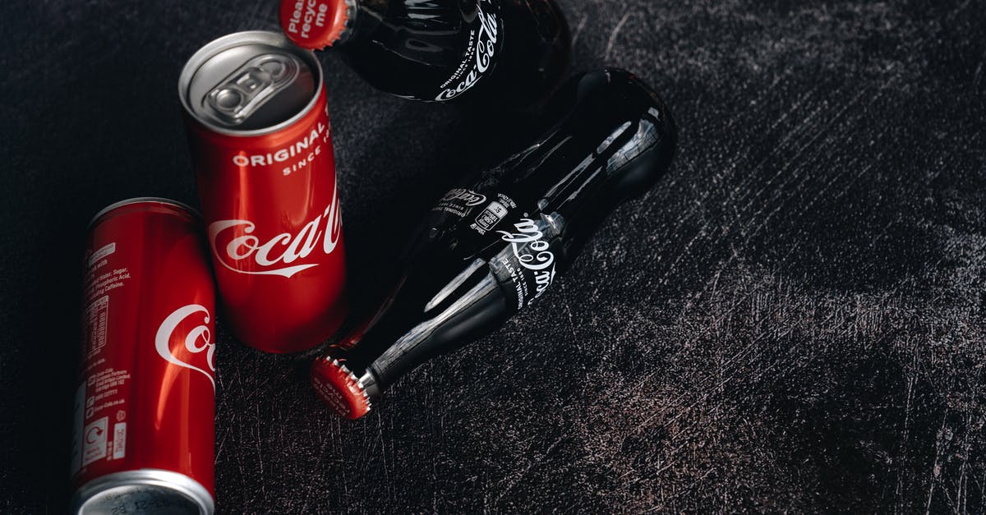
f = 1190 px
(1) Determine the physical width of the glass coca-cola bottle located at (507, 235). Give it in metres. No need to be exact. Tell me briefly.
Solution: Maybe 0.06 m.
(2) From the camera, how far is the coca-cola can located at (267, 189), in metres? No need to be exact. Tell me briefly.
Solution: 0.45 m, roughly.
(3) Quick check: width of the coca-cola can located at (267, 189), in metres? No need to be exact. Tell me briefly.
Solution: About 0.05 m across.
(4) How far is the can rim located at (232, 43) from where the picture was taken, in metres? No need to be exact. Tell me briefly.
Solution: The camera is 0.45 m from the can rim located at (232, 43).
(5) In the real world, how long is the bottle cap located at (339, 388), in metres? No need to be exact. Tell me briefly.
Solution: Roughly 0.03 m.
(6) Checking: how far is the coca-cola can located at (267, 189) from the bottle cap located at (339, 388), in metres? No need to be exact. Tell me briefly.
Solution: Approximately 0.09 m.
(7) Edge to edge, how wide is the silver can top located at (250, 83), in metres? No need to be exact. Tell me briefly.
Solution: Something like 0.05 m.
